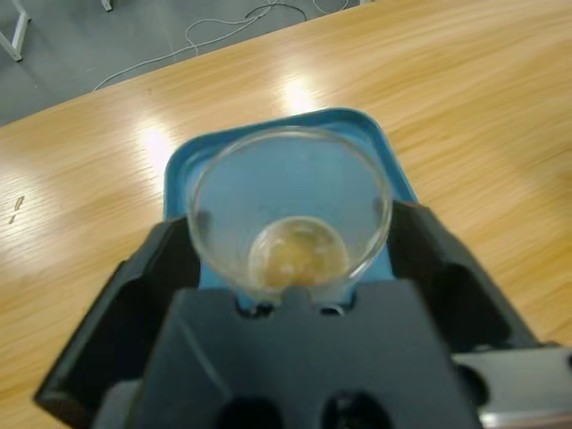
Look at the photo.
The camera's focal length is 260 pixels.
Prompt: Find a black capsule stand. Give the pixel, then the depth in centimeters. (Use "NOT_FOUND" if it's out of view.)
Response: NOT_FOUND

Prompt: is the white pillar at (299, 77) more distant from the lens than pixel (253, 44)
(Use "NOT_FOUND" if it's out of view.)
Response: NOT_FOUND

Prompt: depth of pixel (94, 15)
Response: 194.5 cm

Prompt: what depth is pixel (390, 85) at
Response: 24.5 cm

Prompt: Not the pixel distance, the real one: how far is pixel (470, 133) from the blue tray at (178, 170)? (Use "NOT_FOUND" if it's out of view.)
Response: 23.7 cm

